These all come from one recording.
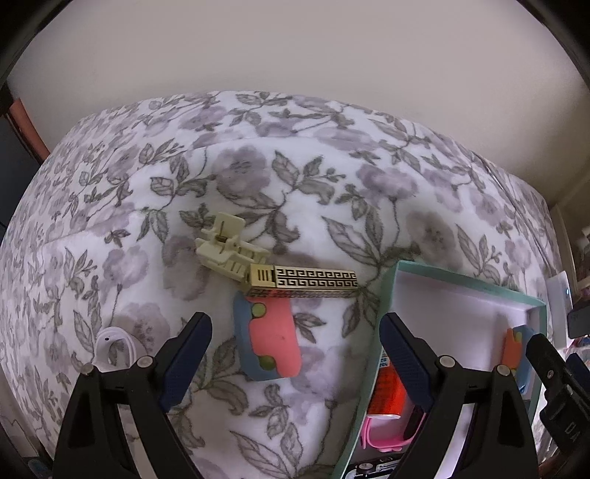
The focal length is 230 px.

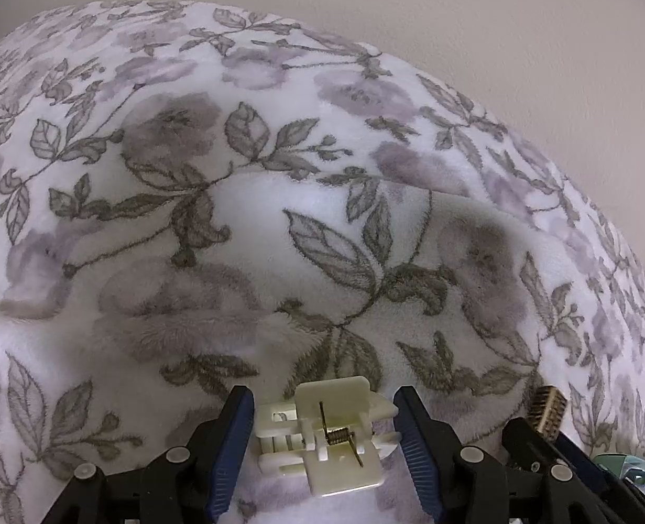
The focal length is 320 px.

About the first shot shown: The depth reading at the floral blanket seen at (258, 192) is 214 millimetres.
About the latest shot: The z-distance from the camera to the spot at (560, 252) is 203 millimetres.
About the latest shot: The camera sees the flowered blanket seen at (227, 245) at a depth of 145 millimetres.
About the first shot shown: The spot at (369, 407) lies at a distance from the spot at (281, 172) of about 220 millimetres.
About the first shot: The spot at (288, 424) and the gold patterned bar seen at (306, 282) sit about 110 millimetres from each other.
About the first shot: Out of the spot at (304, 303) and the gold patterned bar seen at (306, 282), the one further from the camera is the spot at (304, 303).
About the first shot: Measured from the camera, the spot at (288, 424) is 134 millimetres away.
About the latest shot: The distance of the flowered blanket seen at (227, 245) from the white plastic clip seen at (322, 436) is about 95 millimetres.
